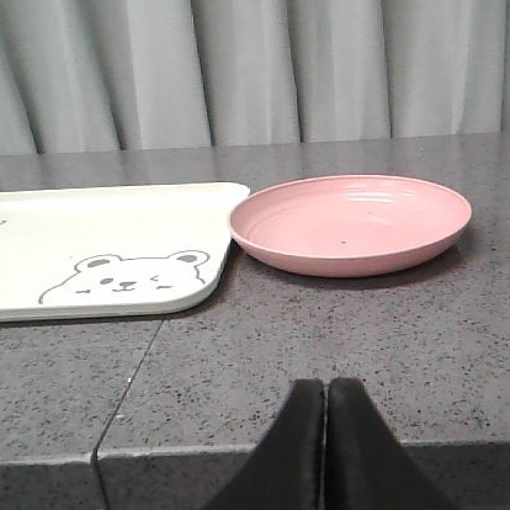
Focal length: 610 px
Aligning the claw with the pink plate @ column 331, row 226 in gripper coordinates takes 1.0 centimeters right and 8.0 centimeters down.
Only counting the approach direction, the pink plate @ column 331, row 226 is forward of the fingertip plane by 40.3 centimeters.
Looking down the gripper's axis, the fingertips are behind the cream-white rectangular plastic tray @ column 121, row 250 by 37.7 centimeters.
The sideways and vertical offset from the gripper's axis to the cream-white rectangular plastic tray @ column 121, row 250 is 16.4 centimeters left and 9.3 centimeters down.
